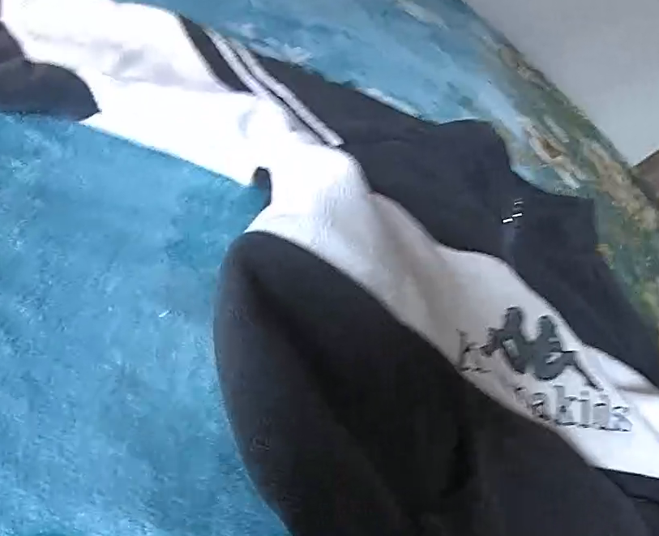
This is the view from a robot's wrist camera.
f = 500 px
1. Distance of pixel x=52, y=169 from the lens? I need it in centimeters. Round it. Return JSON.
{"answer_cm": 21}
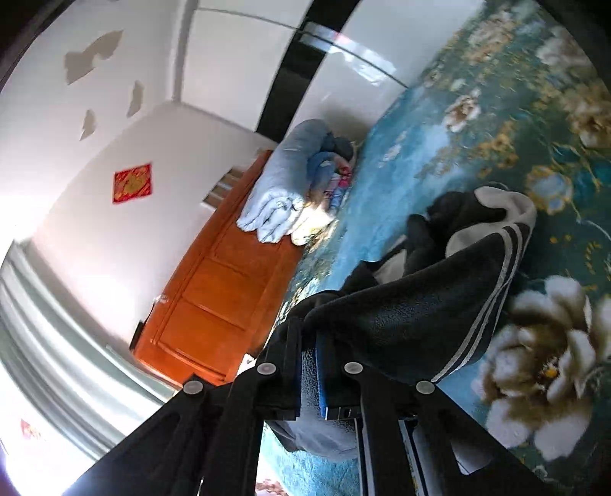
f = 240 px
2. Distance of pixel x=284, y=248 from the lens? I need it in centimeters. Round it. Return JSON.
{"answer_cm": 141}
